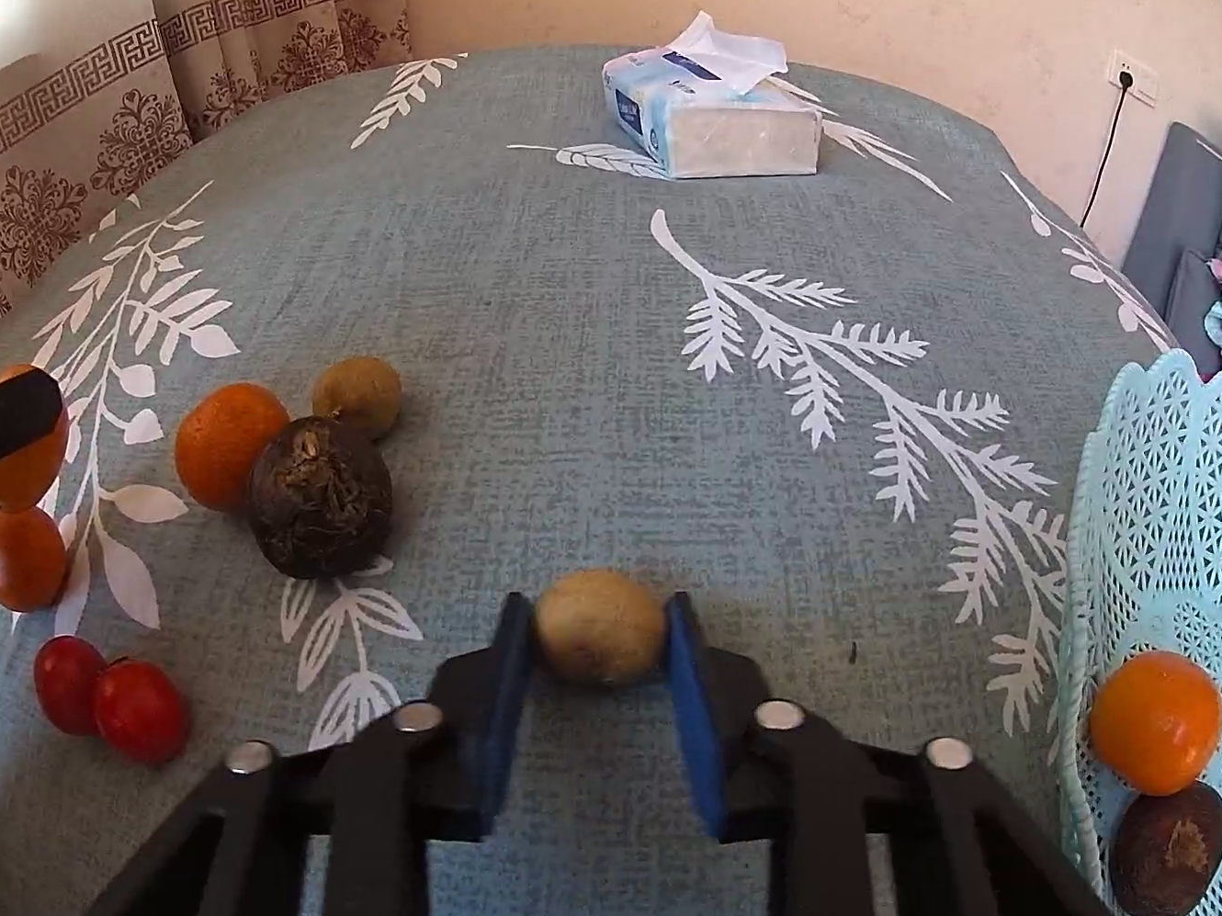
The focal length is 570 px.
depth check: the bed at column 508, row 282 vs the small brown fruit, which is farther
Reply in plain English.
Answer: I'd go with the bed.
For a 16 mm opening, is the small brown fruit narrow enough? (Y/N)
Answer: N
